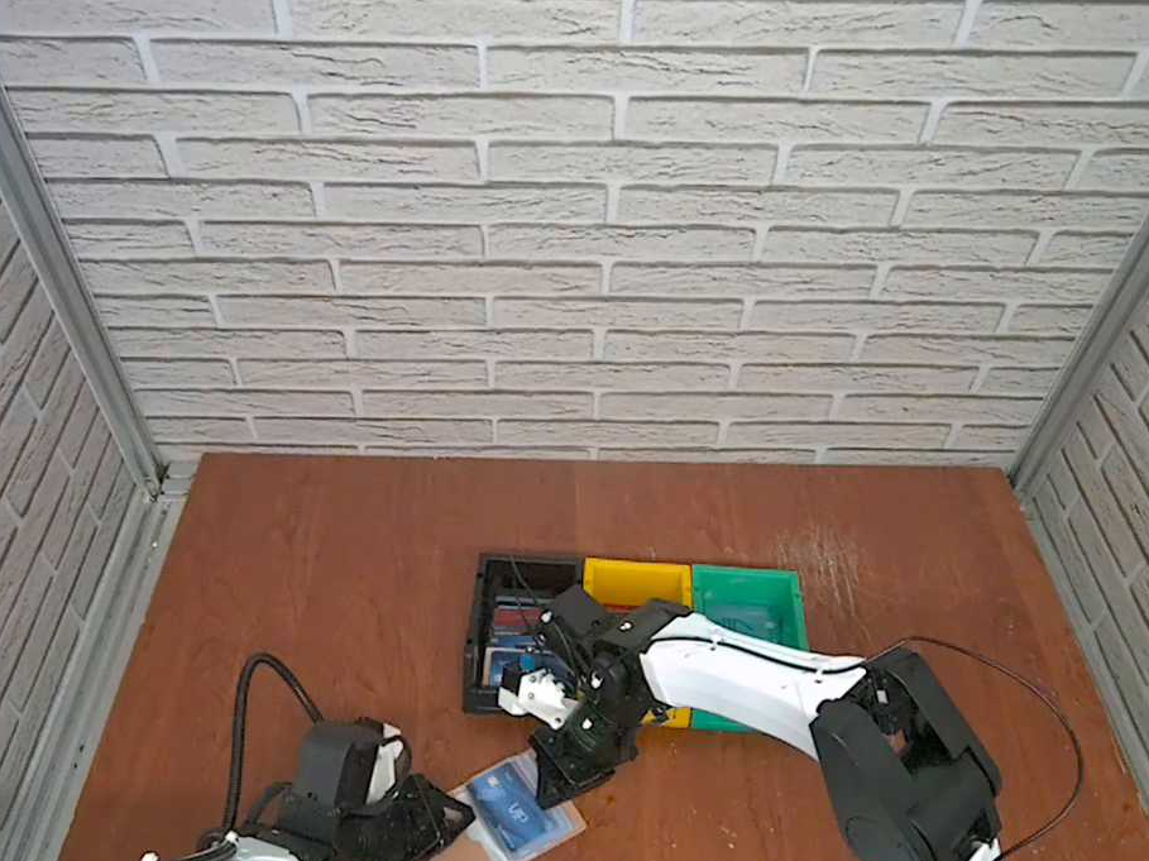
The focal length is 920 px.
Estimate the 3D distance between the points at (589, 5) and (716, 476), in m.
0.604
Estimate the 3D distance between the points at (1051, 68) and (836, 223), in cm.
23.5
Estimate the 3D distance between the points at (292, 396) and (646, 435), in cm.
47.2
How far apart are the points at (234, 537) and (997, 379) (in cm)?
100.3
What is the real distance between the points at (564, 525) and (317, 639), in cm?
34.5
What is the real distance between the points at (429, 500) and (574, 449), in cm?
21.0
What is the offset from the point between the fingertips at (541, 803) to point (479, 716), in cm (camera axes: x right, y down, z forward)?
-6.8, -7.8, 6.5
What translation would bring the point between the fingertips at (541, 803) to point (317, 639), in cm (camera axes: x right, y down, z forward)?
-26.4, -15.5, 14.6
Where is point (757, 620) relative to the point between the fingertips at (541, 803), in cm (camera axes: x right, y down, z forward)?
25.2, -17.7, 14.3
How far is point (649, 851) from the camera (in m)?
0.911
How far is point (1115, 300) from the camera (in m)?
1.059
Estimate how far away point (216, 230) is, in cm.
101.4
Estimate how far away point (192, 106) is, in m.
0.910
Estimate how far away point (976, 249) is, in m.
1.044
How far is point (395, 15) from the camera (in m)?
0.844
